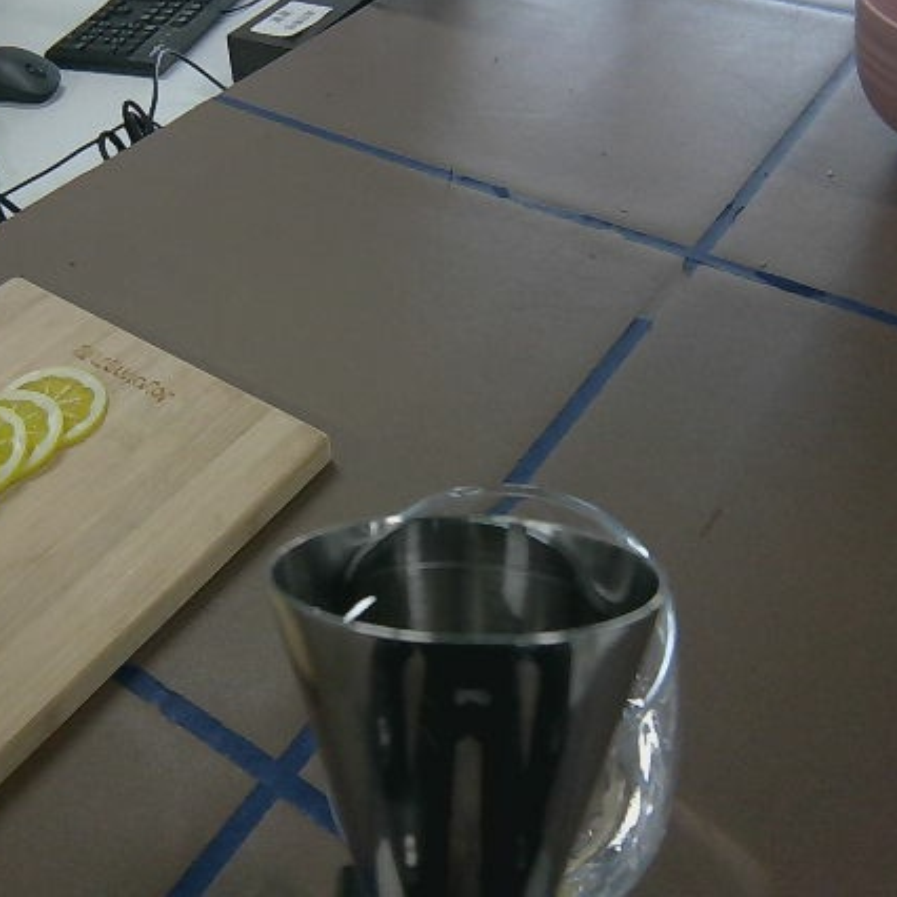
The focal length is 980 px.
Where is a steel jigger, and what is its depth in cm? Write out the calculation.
Pixel: (460, 706)
Edge pixels: (306, 703), (626, 703)
Span in the image = 626 - 306 = 320 px
Physical span ≈ 6.6 cm
Depth = focal length · physical span / span in the image = 980 · 6.6 / 320 = 20.2 cm
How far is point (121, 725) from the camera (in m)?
0.383
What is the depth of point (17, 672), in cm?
38.6
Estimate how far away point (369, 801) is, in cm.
20.3
